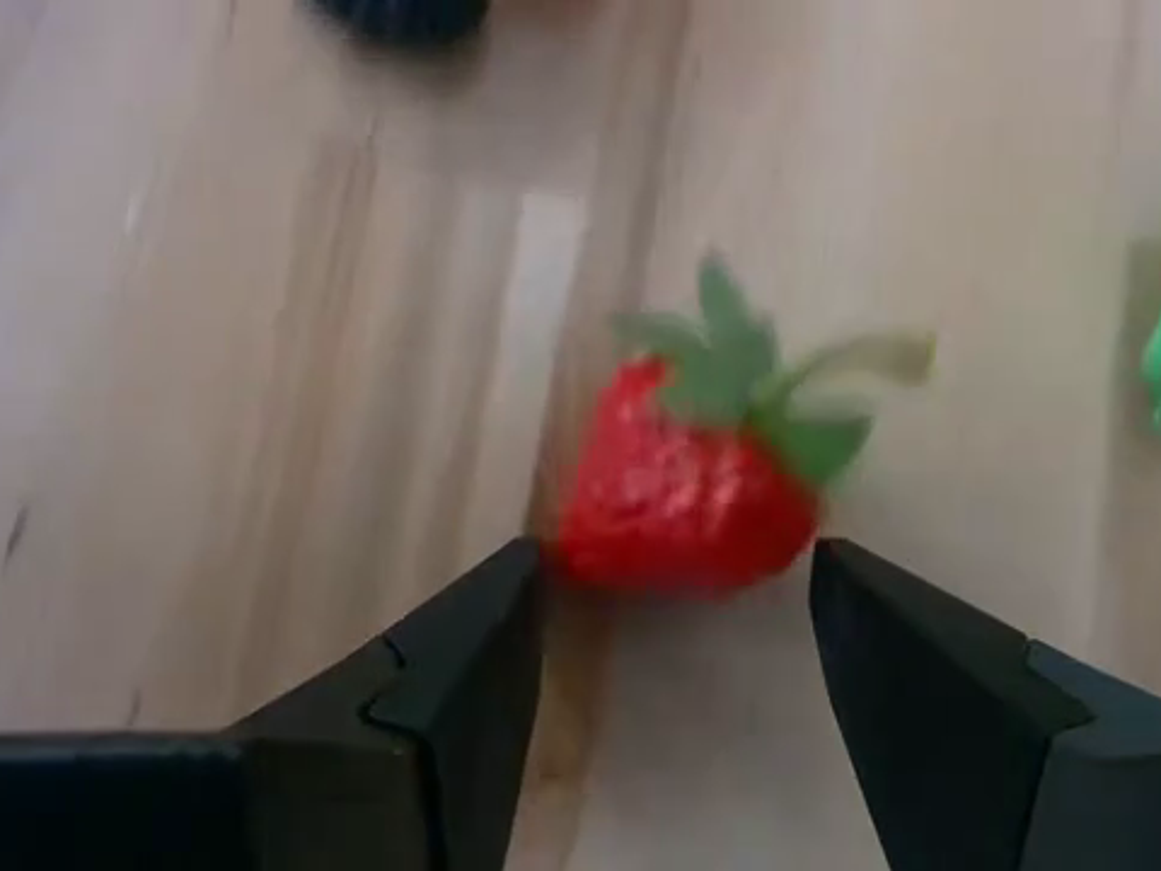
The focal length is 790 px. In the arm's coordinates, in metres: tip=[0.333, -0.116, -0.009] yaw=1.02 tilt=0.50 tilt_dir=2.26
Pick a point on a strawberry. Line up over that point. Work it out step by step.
Strawberry: pixel (688, 480)
Spot straight below the gripper: (695, 578)
Offset right in the image ≈ -0.004 m
Offset up in the image ≈ 0.013 m
Image right, in the arm's axes = (cos(yaw), sin(yaw)) = (cos(1.02), sin(1.02)) = (0.523, 0.852)
Image up, in the arm's axes = (-sin(yaw), cos(yaw)) = (-0.852, 0.523)
Move = offset right * image right + offset up * image up = -0.004 * (0.523, 0.852) + 0.013 * (-0.852, 0.523) = (-0.013, 0.003) m
Goal = tip + move = (0.333, -0.116) + (-0.013, 0.003) = (0.320, -0.113) m
Length of the move = sqrt((-0.013)^2 + 0.003^2) = 0.013 m
Lined up before the move (within 0.02 m)? 0.013 < 0.02, so yes
